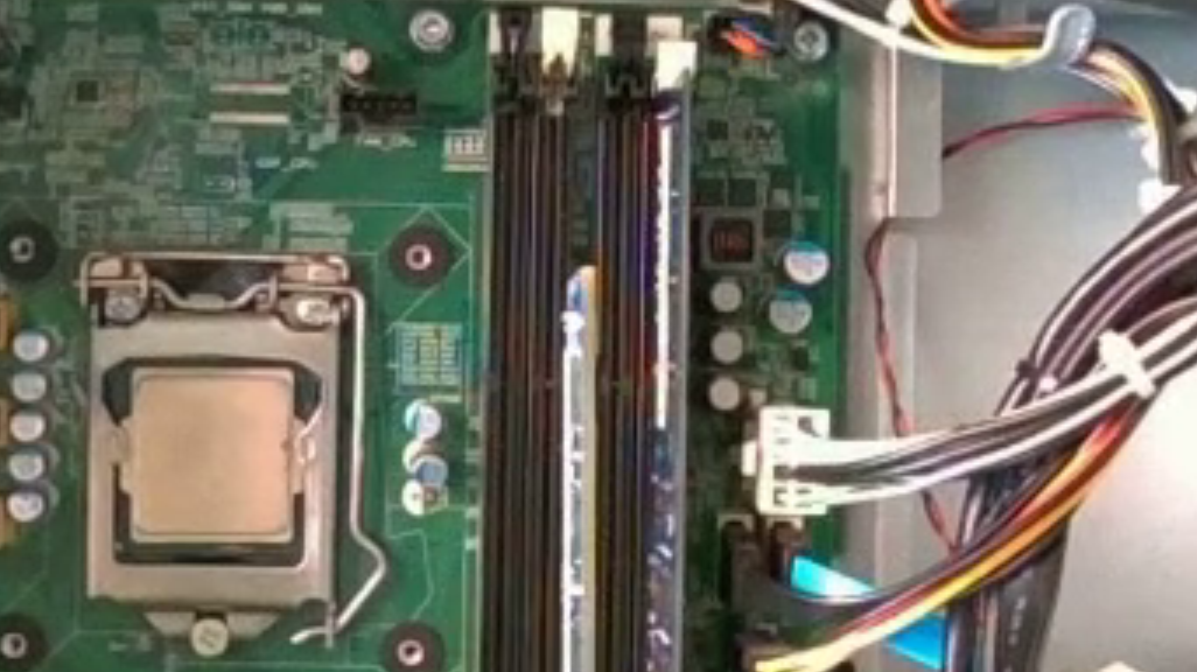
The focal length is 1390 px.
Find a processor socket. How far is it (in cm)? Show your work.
Pixel: (218, 351)
Endpoints: (222, 257), (222, 617)
Size in pixels = 617 - 257 = 360 px
True size ≈ 6.8 cm
Distance = focal length · true size / size in pixels = 1390 · 6.8 / 360 = 26.3 cm
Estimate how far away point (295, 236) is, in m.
0.27
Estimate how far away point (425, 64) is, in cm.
26.8
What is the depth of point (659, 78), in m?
0.25
